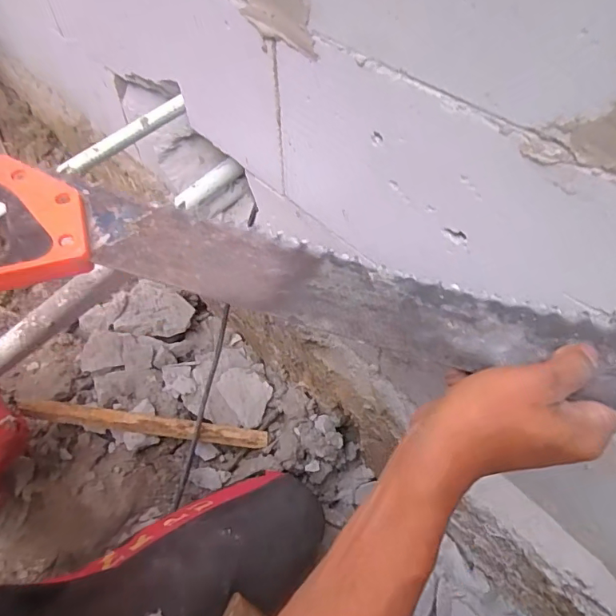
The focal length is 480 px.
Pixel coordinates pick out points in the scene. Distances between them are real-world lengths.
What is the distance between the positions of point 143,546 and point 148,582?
0.047 meters

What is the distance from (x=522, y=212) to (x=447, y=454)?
173 mm

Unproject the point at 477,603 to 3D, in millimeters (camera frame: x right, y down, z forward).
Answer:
(233, 406, 671)

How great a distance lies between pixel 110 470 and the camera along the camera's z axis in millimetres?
763

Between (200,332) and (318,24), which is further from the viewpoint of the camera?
(200,332)

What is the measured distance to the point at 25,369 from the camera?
2.856ft

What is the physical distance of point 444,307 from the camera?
33.3 centimetres

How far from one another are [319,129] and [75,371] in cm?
66.6

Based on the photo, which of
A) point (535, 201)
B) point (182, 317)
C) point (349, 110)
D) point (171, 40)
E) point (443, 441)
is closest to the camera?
point (443, 441)

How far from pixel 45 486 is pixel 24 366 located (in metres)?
0.243

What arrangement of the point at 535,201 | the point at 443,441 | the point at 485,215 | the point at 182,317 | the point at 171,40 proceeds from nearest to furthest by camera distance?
the point at 443,441 < the point at 535,201 < the point at 485,215 < the point at 171,40 < the point at 182,317

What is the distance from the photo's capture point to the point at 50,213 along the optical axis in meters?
0.340

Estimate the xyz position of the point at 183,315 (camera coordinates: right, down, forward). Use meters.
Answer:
(-0.245, 0.015, 0.932)

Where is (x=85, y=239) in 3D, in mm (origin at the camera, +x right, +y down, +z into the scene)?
(-157, -49, 332)

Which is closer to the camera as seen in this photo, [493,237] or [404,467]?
[404,467]

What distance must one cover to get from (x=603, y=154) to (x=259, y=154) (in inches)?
15.24

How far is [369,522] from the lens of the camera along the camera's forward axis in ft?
0.950

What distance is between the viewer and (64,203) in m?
0.346

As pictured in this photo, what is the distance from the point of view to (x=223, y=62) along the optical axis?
0.519 meters

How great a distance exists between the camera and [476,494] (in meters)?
0.561

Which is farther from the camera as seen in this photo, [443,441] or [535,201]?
[535,201]

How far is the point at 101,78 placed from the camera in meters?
0.807

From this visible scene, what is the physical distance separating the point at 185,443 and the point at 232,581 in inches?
11.30
